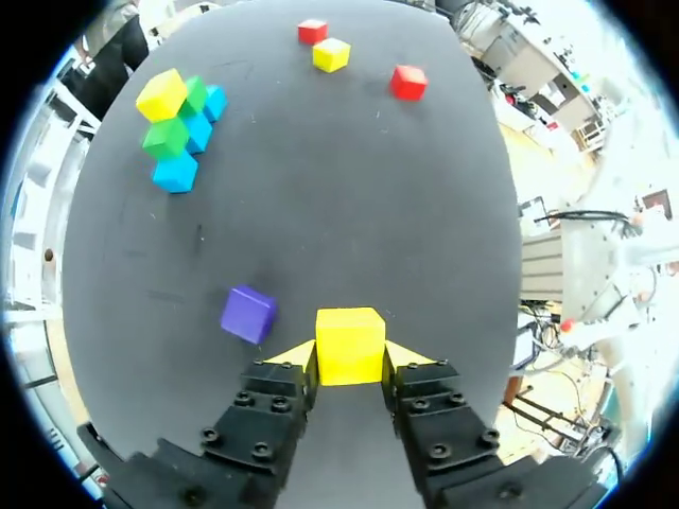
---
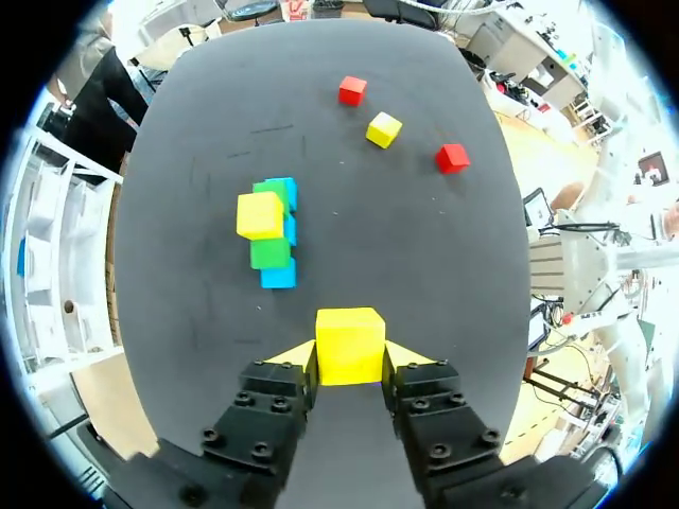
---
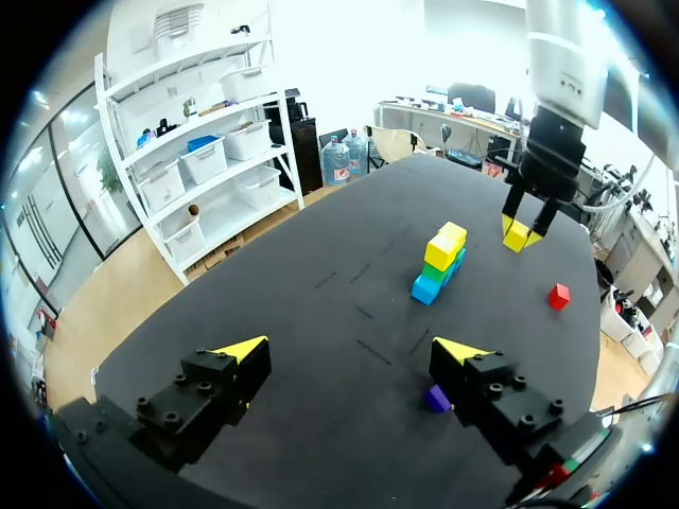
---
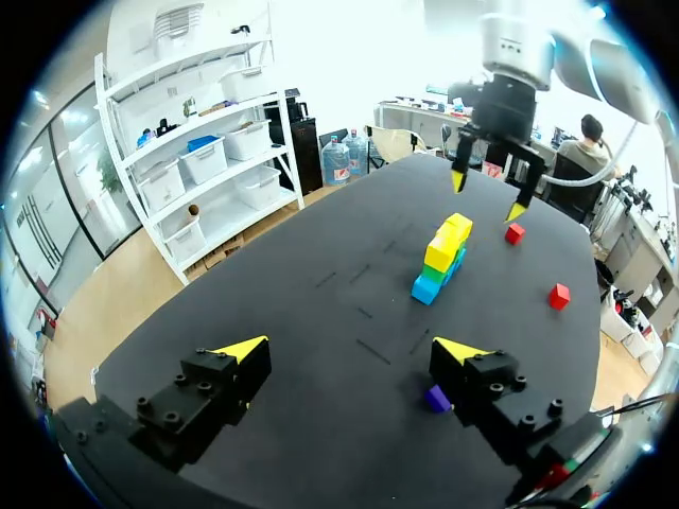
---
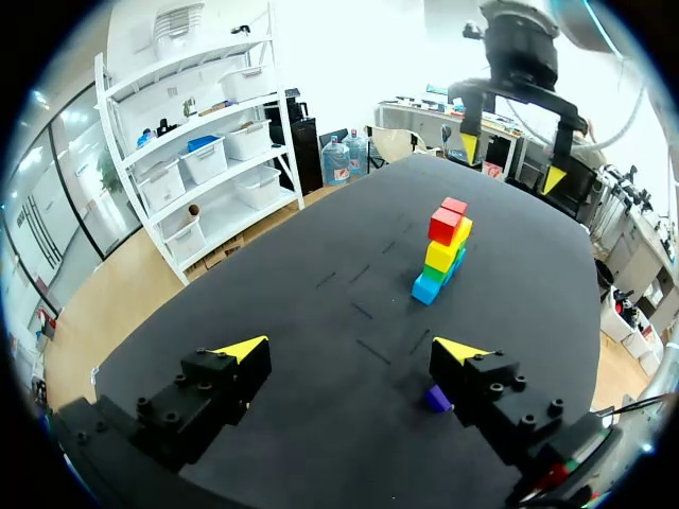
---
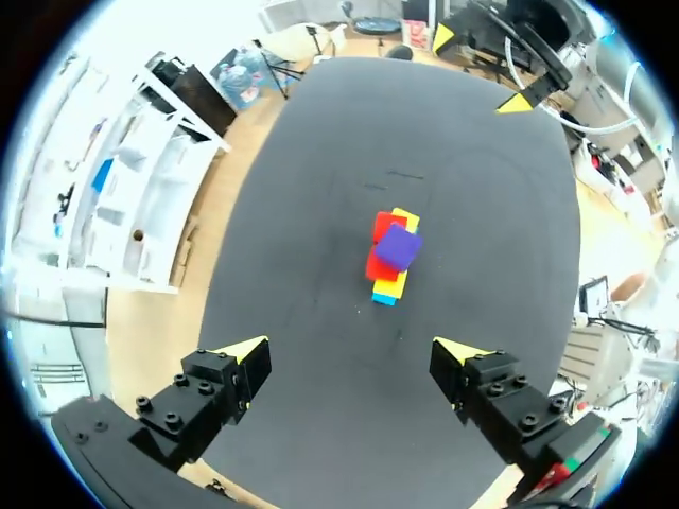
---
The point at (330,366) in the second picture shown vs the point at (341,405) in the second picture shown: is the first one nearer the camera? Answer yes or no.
yes
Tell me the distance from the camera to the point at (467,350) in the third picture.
About 3.2 inches.
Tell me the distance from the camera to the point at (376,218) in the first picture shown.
The point at (376,218) in the first picture shown sits about 7.1 inches away.
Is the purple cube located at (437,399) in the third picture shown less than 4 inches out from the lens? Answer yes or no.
no
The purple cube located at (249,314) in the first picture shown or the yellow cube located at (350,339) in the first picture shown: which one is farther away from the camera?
The purple cube, it's more distant.
